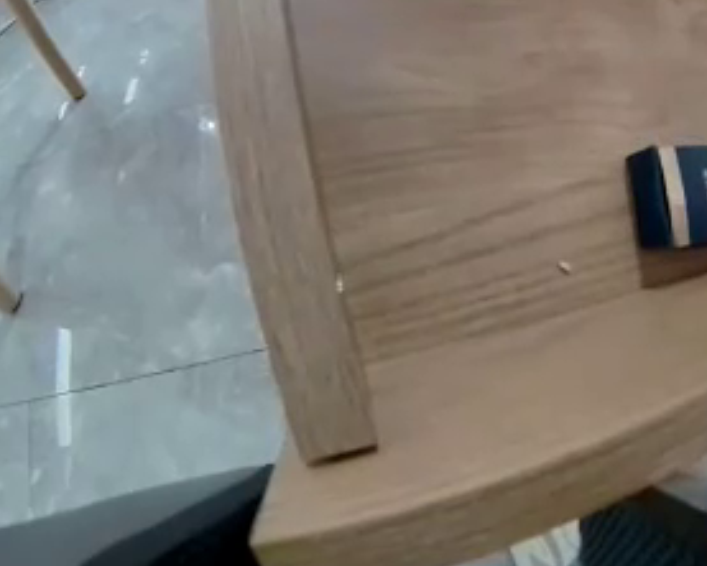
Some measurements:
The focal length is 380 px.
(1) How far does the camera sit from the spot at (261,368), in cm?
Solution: 35.9
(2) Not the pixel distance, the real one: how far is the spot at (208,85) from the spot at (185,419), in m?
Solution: 0.478
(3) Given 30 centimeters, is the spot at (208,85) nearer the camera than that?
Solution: no
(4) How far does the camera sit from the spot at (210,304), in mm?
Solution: 393
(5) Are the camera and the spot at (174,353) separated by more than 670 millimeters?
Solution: no
